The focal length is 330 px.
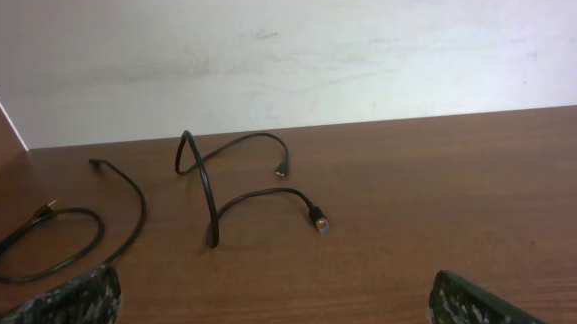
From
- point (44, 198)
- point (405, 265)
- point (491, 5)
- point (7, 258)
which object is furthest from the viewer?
point (491, 5)

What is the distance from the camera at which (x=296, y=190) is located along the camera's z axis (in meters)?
0.439

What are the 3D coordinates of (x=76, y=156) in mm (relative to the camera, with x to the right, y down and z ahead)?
(-397, -10, 596)

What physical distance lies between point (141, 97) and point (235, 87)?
0.585 ft

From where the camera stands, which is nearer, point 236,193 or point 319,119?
point 236,193

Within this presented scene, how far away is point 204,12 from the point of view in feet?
1.748

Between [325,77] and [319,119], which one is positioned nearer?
[325,77]

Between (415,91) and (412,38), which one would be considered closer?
(412,38)

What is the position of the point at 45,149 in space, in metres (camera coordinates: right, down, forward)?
(-0.489, -0.025, 0.638)

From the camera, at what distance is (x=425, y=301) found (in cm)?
27.6

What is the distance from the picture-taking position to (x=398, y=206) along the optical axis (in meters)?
0.392

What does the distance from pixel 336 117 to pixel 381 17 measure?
0.183m

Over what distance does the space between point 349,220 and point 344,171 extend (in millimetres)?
109

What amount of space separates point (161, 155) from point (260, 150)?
178 millimetres

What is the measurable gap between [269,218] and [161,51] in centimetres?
36.9

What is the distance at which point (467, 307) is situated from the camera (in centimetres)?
8.0

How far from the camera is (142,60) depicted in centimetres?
56.9

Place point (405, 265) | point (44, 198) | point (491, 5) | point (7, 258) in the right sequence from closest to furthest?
point (405, 265) < point (7, 258) < point (44, 198) < point (491, 5)

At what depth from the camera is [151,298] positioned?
0.301 metres

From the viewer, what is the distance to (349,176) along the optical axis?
46.0cm

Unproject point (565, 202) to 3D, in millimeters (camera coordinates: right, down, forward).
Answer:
(316, 46, 372)

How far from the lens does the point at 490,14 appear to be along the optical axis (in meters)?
0.533

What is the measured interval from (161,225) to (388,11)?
473 millimetres
